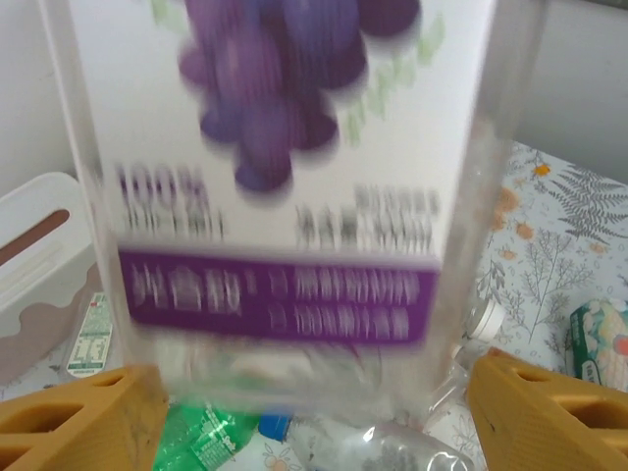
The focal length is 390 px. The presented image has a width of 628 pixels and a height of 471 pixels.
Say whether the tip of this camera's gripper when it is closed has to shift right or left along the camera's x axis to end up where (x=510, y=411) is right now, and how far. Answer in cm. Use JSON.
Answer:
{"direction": "right", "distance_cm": 3.7}

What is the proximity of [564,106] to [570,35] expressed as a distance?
0.110 meters

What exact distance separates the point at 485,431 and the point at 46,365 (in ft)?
1.404

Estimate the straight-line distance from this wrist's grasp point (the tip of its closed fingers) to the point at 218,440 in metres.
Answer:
0.241

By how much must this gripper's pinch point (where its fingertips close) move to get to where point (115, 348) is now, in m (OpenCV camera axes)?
(-0.172, 0.064, 0.242)

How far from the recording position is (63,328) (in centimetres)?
37.8

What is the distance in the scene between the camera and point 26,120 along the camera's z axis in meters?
0.460

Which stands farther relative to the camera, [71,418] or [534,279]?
[534,279]

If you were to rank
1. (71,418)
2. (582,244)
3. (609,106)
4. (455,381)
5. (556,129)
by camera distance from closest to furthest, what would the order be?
1. (71,418)
2. (455,381)
3. (582,244)
4. (609,106)
5. (556,129)

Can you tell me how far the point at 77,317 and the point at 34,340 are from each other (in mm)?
51

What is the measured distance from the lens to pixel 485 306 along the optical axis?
0.351 meters

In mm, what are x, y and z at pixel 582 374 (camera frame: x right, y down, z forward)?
(250, 127, 351)

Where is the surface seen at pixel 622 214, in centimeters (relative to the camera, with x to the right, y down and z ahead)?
(39.1, -2.7, 47.8)

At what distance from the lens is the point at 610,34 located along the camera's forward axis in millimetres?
524

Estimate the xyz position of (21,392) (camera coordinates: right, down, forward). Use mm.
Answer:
(-275, 149, 365)

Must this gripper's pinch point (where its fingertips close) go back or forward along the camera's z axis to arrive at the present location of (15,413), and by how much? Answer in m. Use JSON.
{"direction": "back", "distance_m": 0.025}

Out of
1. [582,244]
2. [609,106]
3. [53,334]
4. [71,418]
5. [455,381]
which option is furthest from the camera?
[609,106]

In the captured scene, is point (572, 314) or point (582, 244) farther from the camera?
point (582, 244)

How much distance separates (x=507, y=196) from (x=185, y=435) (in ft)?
1.494

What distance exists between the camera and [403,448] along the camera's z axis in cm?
33.1

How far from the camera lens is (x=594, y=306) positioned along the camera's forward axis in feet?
1.165

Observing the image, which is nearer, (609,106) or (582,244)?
(582,244)

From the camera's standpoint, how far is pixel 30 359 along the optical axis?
36.8cm

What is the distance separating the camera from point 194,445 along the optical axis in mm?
285

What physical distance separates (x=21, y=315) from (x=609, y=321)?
51.8cm

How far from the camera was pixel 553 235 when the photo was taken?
46.1 centimetres

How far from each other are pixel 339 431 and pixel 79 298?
277mm
